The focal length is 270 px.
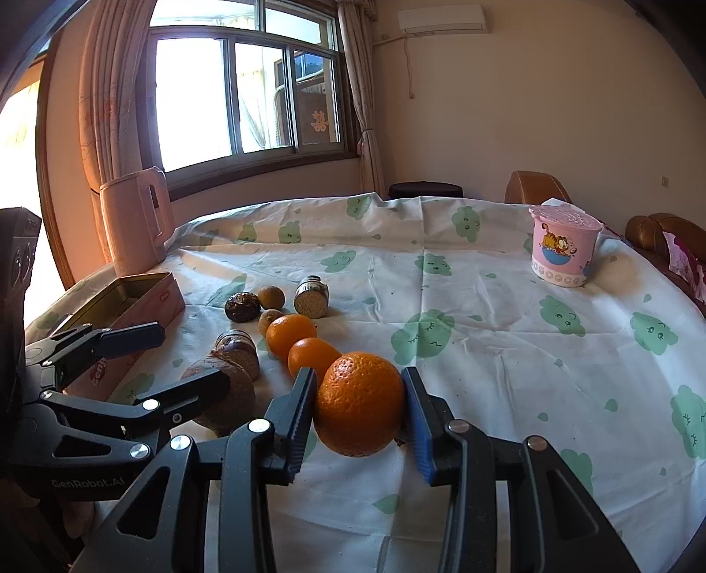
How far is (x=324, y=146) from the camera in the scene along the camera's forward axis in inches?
75.16

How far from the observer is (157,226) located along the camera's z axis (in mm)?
447

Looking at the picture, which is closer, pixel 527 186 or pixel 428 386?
pixel 428 386

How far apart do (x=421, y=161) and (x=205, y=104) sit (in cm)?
186.0

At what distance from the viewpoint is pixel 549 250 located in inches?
10.15

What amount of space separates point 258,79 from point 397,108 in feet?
4.345

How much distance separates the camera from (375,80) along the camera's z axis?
76.26 inches

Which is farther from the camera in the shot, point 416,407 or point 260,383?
point 260,383

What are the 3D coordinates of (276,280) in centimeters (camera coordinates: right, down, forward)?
(-9.8, -2.9, 32.1)

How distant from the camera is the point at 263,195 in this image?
148.3cm

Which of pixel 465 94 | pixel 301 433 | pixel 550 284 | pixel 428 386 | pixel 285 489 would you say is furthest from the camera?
pixel 465 94

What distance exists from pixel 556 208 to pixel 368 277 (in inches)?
10.99

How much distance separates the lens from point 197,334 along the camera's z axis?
239 millimetres

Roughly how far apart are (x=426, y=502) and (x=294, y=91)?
7.055ft

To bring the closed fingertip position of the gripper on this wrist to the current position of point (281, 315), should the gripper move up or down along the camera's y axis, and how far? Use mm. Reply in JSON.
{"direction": "up", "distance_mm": 27}

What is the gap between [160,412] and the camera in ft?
0.262

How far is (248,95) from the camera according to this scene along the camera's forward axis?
124.3cm

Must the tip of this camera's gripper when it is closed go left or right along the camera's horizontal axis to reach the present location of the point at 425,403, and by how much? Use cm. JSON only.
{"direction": "right", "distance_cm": 2.3}

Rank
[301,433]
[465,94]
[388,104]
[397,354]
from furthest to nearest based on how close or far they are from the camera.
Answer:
[388,104]
[465,94]
[397,354]
[301,433]

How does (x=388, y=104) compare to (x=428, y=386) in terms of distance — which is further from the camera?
(x=388, y=104)

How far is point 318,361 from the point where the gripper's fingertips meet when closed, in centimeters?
4.4

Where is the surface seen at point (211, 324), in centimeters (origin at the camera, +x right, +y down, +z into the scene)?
(-15.0, 2.2, 25.2)

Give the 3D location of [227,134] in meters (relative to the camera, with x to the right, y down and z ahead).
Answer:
(-0.759, -1.001, 1.235)

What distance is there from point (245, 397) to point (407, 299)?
172 millimetres

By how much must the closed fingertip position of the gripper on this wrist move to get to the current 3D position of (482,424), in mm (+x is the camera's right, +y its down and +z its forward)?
(74, 35, 8)

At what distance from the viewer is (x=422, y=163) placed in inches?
86.67

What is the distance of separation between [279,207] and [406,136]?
2243mm
